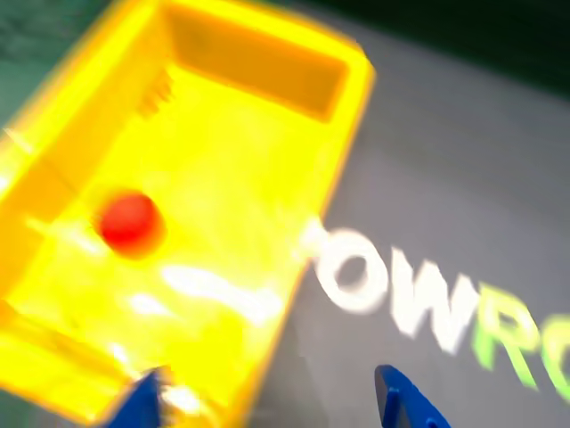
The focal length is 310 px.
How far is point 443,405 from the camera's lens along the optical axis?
19.1 cm

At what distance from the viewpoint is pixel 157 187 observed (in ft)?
0.686

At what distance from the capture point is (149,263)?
19.5cm

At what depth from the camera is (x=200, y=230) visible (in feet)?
0.669

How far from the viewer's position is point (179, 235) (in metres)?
0.202

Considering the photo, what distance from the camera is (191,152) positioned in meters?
0.219

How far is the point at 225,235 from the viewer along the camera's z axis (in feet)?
0.672
